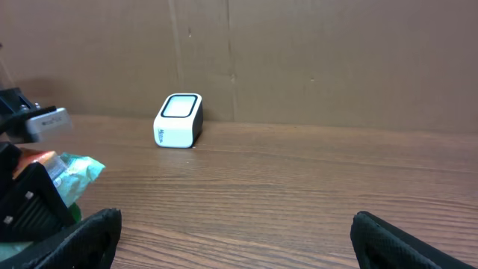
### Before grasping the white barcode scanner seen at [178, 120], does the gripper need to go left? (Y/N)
Y.

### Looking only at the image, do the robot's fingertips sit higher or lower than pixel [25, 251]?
Higher.

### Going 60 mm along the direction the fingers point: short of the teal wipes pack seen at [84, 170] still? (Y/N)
Y.

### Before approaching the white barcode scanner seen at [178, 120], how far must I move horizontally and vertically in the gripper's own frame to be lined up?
127 mm to the left, 117 mm down.

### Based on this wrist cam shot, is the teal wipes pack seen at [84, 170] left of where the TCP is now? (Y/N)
Y.

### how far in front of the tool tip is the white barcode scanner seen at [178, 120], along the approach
About 405 mm.

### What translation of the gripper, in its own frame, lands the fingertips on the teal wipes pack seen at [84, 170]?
157 mm to the left, 65 mm down, 135 mm forward.

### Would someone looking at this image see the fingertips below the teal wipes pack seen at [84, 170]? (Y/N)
Y.

